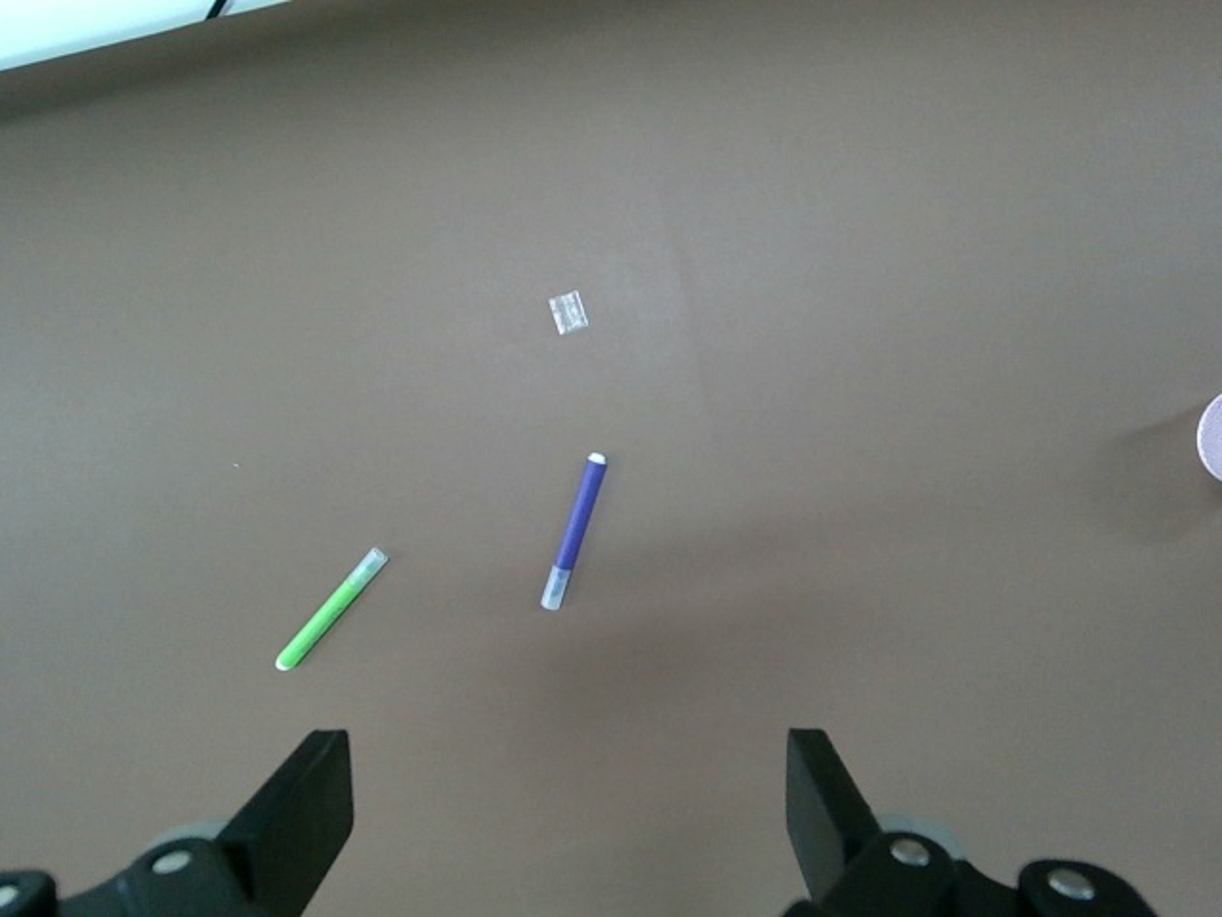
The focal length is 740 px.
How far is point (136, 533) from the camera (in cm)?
62.2
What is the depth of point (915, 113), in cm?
56.3
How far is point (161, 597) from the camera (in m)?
0.626
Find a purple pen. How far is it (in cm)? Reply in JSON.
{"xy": [596, 467], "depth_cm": 59.7}
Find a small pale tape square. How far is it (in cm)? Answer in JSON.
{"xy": [566, 306], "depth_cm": 58.8}
